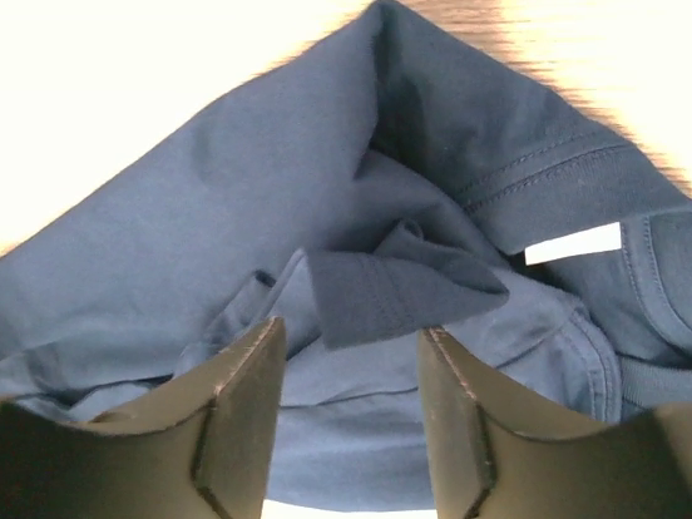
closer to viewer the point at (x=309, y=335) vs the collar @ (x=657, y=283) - The collar @ (x=657, y=283).
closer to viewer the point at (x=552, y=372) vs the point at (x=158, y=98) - The point at (x=552, y=372).
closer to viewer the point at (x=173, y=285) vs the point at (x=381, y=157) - The point at (x=381, y=157).
